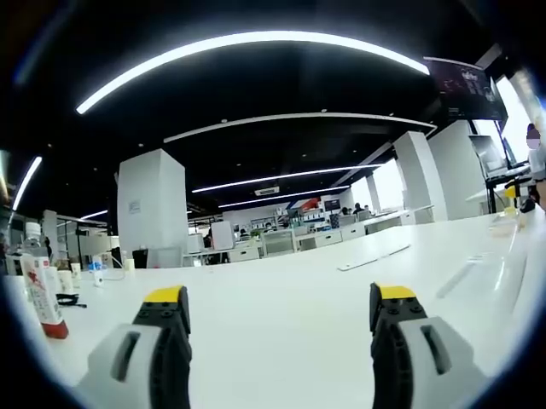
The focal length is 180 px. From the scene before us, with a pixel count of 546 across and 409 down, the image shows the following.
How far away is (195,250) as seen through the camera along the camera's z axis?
8.040 feet

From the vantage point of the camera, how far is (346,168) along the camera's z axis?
16.831 ft

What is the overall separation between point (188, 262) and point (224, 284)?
2.394 metres

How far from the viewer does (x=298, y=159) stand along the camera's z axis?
4486mm

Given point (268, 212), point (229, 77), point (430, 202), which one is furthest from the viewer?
point (268, 212)

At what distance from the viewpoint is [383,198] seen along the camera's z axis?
531.7cm

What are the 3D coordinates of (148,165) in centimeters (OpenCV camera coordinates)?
(-232.7, -69.0, 257.5)

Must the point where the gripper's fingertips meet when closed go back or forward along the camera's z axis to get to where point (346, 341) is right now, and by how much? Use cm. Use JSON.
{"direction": "forward", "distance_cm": 4.0}

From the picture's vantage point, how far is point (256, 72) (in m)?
1.788

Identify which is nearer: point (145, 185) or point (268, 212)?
point (145, 185)

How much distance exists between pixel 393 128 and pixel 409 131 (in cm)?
53.7

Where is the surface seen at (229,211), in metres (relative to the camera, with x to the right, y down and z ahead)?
(-1.386, 0.221, 5.048)

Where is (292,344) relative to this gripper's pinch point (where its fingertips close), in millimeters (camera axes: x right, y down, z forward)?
(21, 137, 61)

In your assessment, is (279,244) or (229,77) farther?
(279,244)

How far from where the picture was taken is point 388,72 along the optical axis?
176.0cm

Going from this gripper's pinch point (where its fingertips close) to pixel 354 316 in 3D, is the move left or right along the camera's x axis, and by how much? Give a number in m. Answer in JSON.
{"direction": "right", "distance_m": 0.121}

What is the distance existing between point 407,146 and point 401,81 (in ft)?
7.283

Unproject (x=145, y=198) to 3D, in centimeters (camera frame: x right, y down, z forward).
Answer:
(-227.4, -10.2, 247.3)

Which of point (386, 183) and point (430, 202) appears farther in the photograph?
point (386, 183)

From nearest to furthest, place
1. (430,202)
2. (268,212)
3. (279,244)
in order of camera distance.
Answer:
(279,244) → (430,202) → (268,212)

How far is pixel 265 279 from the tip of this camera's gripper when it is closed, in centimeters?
48.1

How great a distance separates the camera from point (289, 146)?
378.8cm

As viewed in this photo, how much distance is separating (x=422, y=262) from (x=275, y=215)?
4.765 metres

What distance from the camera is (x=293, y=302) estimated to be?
0.338 metres

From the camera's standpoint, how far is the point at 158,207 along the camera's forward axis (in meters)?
2.455

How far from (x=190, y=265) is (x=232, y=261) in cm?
88.4

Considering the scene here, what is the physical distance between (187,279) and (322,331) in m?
0.686
